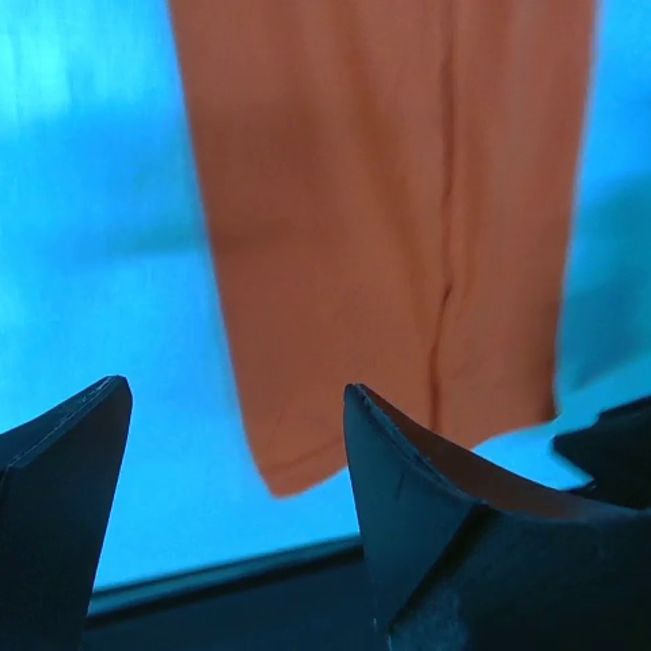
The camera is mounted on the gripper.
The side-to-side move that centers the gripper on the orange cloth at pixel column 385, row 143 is 6.6 cm to the right.
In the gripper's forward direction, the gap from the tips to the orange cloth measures 14.7 cm.
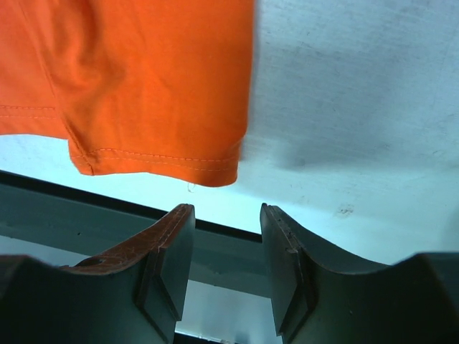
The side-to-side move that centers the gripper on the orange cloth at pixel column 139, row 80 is 3.7 cm to the left.
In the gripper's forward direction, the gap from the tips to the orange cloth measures 3.2 cm.
